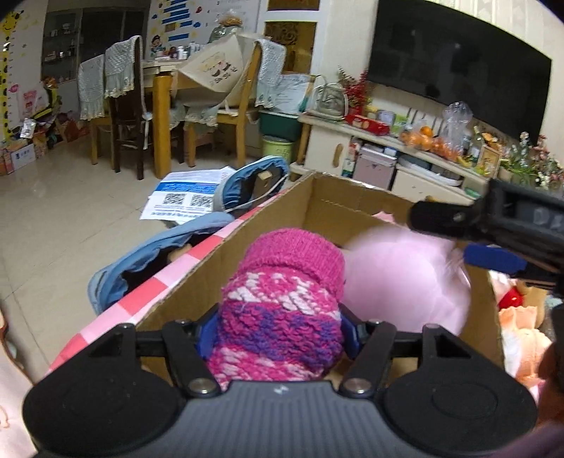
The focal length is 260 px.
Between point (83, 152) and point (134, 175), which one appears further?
point (83, 152)

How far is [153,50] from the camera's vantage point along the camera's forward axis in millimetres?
1784

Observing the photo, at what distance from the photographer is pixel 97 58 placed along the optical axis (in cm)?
95.3

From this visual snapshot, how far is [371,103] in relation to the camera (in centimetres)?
134.2

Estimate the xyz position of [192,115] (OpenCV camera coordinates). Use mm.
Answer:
(-531, -790, 1381)

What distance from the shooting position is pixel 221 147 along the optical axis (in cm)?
188.8

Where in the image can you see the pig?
(398, 279)

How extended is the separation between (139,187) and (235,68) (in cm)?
84.8

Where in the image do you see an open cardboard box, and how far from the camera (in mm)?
(338, 201), 313 mm

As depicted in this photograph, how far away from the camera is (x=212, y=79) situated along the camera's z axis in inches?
44.67

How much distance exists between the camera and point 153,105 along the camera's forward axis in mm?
1180

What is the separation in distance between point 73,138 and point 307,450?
11.301 ft

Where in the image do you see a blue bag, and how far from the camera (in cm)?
(166,253), 29.3 cm

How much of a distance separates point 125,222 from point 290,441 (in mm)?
1252

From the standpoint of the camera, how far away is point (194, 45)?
113.4cm

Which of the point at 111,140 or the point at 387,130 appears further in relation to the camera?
the point at 111,140

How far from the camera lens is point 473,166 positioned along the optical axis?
1071 millimetres

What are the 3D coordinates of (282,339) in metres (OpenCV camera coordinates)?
(0.001, 0.037, 0.100)

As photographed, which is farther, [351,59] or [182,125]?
[182,125]

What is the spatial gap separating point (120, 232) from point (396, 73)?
1639 millimetres
